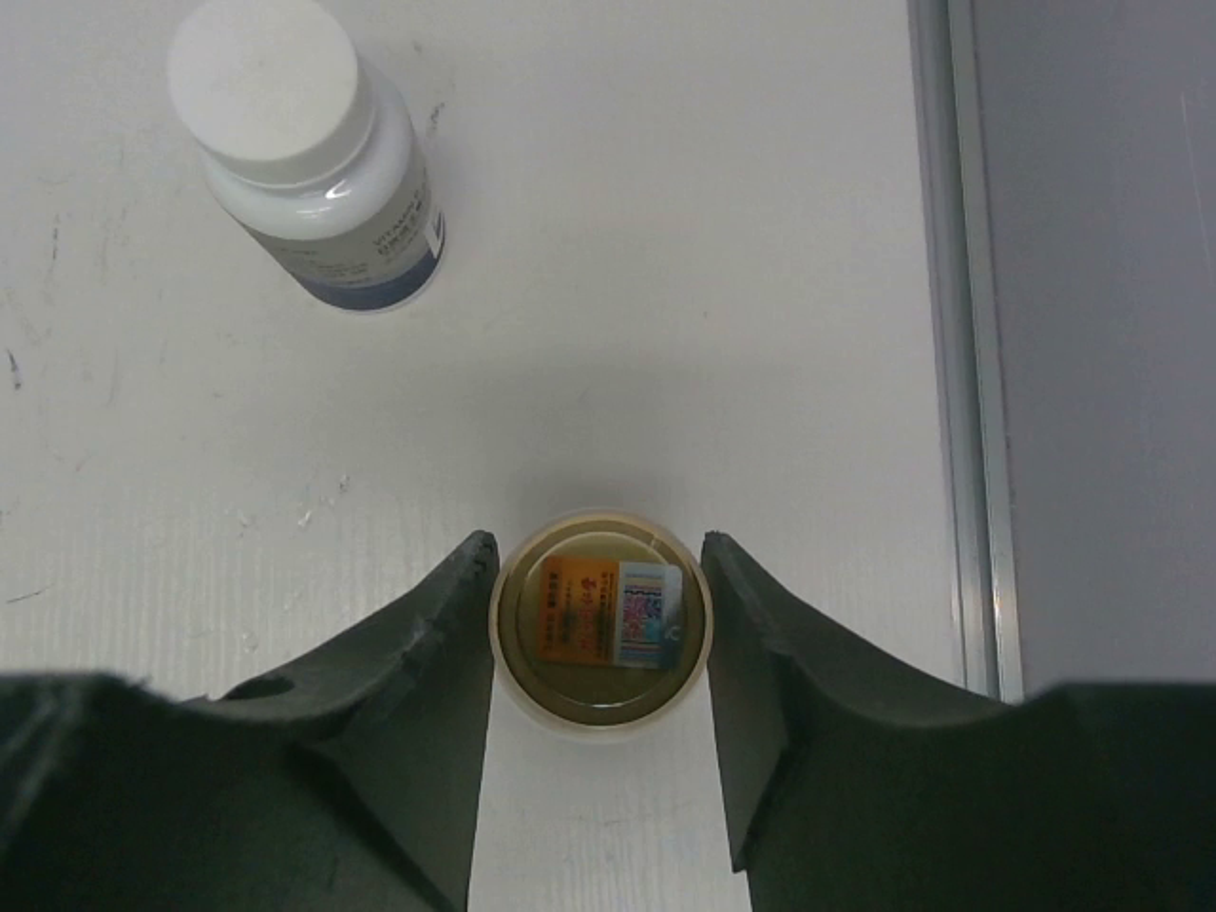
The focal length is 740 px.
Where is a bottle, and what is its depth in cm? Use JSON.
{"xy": [301, 132], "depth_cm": 14.9}
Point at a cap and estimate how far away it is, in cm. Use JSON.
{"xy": [268, 84], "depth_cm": 14.9}
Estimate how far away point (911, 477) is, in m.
0.24
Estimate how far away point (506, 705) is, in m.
0.22
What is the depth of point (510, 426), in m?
0.23
